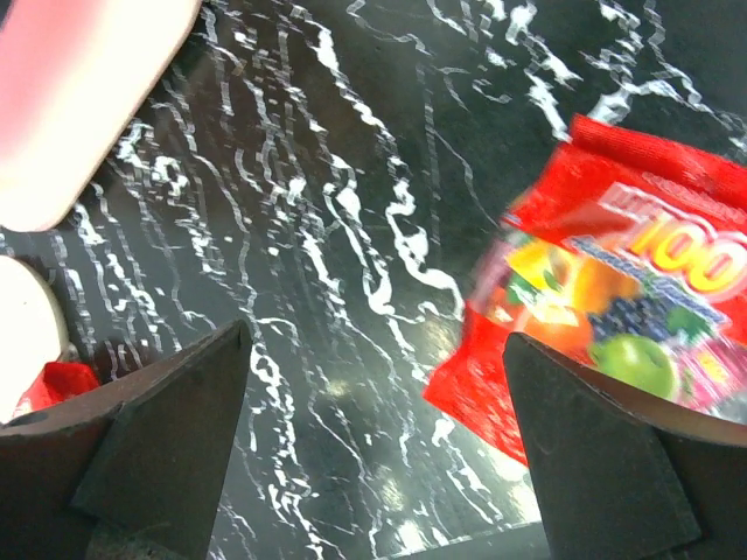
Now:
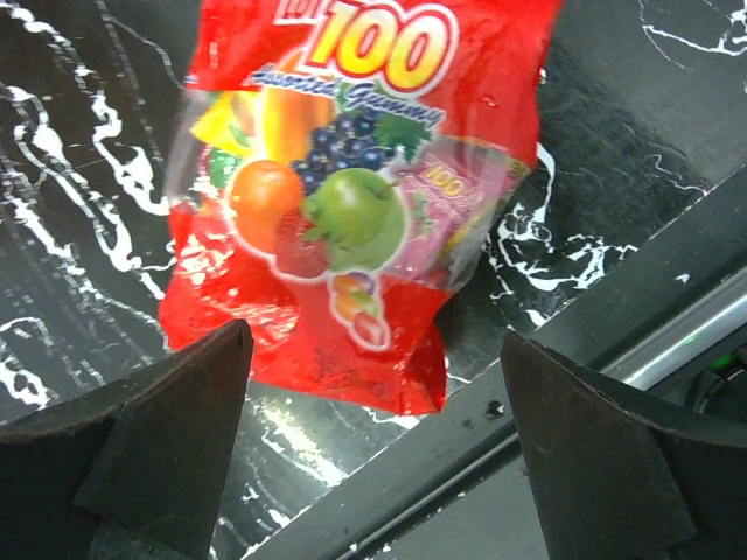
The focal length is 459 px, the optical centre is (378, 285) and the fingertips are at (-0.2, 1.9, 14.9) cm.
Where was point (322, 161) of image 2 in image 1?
[614, 321]
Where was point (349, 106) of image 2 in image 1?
[650, 290]
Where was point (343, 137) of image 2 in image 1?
[638, 310]
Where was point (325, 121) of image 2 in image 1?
[626, 294]
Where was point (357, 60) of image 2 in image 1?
[667, 258]
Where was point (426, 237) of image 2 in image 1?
[685, 403]
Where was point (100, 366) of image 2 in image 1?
[330, 374]
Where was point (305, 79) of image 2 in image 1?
[618, 259]
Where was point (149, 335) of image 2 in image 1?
[380, 364]
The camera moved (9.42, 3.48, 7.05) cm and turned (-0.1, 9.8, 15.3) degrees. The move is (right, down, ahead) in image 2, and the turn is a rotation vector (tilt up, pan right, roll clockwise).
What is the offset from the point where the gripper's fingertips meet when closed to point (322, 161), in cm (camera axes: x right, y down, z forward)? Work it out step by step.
Match in image 1: (614, 321)
Lens distortion: small
Without the rotation = (614, 321) rotated by (0.1, -9.8, -15.3) degrees = (524, 269)
Parallax in x = 524 - 322 = 202 px
Pixels from centre = 524 - 378 = 146 px
Depth = (focal length * move right - pixels from centre * move ahead) / parallax = (459 * 9.42 - 146 * 7.05) / 202 = (4323.78 - 1029.3) / 202 = 3294.48 / 202 = 16.3 cm
Right of the camera = (x - centre x) * depth / focal length = (322 - 378) * 16.3 / 459 = -2.0 cm
Down from the camera = (y - centre y) * depth / focal length = (161 - 285) * 16.3 / 459 = -4.4 cm
Offset = (right, down, depth) - fingertips = (-2.0, -4.4, 16.3) - (-0.2, 1.9, 14.9) = (-1.8, -6.3, 1.4) cm
Would closing now pinch that exact spot? no
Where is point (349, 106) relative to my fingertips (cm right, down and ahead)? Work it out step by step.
Match in image 1: (650, 290)
Lens distortion: small
Without the rotation = (650, 290) rotated by (0.1, -9.8, -15.3) degrees = (546, 232)
Parallax in x = 546 - 349 = 197 px
Pixels from centre = 546 - 378 = 168 px
Depth = (focal length * move right - pixels from centre * move ahead) / parallax = (459 * 9.42 - 168 * 7.05) / 197 = (4323.78 - 1184.4) / 197 = 3139.38 / 197 = 15.9 cm
Right of the camera = (x - centre x) * depth / focal length = (349 - 378) * 15.9 / 459 = -1.0 cm
Down from the camera = (y - centre y) * depth / focal length = (106 - 285) * 15.9 / 459 = -6.2 cm
Offset = (right, down, depth) - fingertips = (-1.0, -6.2, 15.9) - (-0.2, 1.9, 14.9) = (-0.8, -8.1, 1.0) cm
Would closing now pinch that exact spot? no
